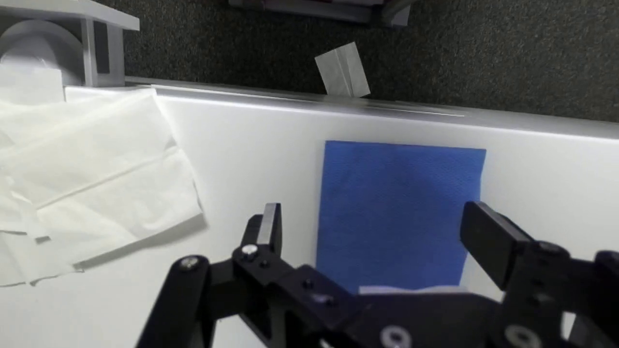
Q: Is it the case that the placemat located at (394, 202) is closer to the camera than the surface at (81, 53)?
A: Yes.
